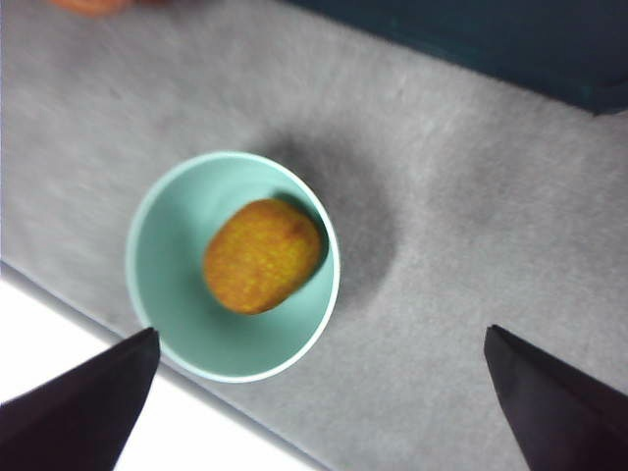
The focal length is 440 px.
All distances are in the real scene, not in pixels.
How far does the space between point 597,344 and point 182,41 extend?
0.308 metres

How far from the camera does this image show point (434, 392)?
25.9 centimetres

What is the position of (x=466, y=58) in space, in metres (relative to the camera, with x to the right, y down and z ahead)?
(0.079, -0.097, 0.244)

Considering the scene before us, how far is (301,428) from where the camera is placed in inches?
11.07

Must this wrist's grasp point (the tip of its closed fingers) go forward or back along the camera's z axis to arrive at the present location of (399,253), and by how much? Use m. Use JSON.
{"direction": "forward", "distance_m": 0.138}

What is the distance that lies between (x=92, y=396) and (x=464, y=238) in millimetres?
207

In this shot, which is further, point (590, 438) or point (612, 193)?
point (612, 193)

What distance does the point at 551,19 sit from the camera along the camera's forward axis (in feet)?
0.764

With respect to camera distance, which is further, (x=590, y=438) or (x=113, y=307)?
(x=113, y=307)

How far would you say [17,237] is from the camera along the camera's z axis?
1.099 ft

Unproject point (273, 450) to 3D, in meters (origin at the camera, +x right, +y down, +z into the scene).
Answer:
(-0.032, 0.141, 0.290)

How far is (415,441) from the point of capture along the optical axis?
262 millimetres

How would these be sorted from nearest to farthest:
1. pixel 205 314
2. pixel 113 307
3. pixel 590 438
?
1. pixel 590 438
2. pixel 205 314
3. pixel 113 307

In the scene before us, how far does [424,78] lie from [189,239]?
169 millimetres

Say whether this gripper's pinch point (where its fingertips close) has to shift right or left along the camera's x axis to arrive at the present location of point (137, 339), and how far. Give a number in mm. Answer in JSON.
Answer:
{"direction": "left", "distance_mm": 48}

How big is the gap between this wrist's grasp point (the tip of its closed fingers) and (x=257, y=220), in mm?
126

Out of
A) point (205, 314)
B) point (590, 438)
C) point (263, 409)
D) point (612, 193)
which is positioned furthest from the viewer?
point (263, 409)

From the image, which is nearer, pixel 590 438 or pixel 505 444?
pixel 590 438

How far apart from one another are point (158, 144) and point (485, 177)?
21.1cm

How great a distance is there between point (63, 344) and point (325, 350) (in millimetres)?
202

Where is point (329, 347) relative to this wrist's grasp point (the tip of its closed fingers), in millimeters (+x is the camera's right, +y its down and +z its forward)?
(4, 41, 152)

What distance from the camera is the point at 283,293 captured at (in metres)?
0.243

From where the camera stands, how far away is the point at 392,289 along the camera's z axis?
0.862 ft

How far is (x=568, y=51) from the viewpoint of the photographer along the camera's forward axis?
0.231 meters

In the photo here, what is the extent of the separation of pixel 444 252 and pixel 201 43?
204 millimetres

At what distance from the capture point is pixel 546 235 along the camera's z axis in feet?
0.788

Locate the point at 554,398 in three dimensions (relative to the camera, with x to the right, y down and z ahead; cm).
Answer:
(4.7, 3.4, 9.1)
